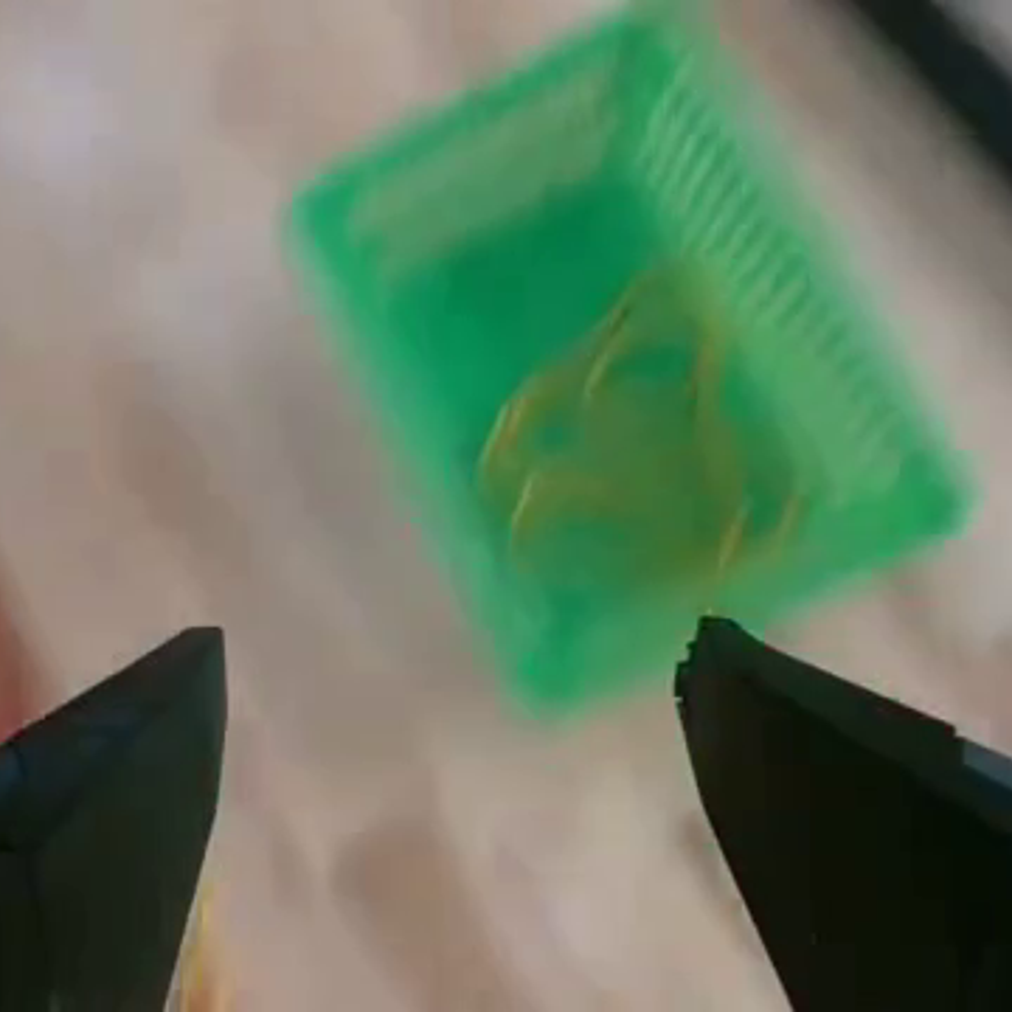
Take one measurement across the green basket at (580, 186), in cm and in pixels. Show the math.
Actual size ≈ 15.1 cm
Opposite edges: (474, 93), (759, 622)
Apparent size = √((759 − 474)² + (622 − 93)²) = 601 px
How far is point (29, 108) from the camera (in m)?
0.326
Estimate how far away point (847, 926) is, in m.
0.074
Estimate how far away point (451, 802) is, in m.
0.274
